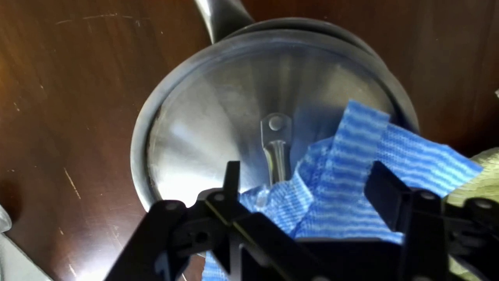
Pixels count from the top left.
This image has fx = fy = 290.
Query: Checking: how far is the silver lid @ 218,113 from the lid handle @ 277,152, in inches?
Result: Close to 1.7 in.
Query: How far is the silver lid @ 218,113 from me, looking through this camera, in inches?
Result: The camera is 6.8 in from the silver lid @ 218,113.
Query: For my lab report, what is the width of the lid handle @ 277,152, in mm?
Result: That'd be about 16 mm.
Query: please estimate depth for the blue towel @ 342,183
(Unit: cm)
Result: Estimated at 15.7 cm.
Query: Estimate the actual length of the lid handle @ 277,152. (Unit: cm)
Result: Estimated 4.0 cm.
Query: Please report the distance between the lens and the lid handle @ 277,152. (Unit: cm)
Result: Somewhere near 16.9 cm.
